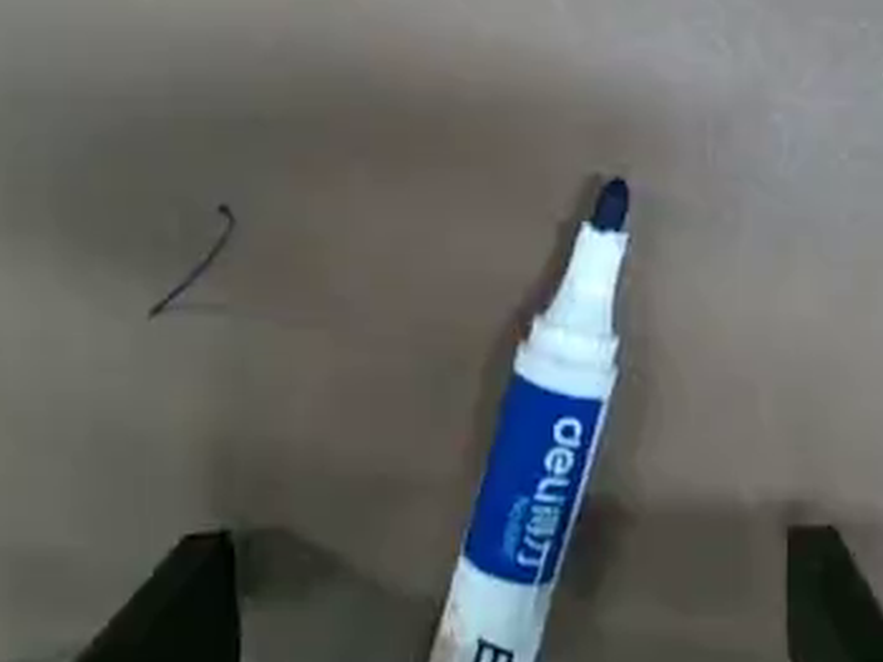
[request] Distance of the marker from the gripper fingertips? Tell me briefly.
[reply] It's 0.024 m.
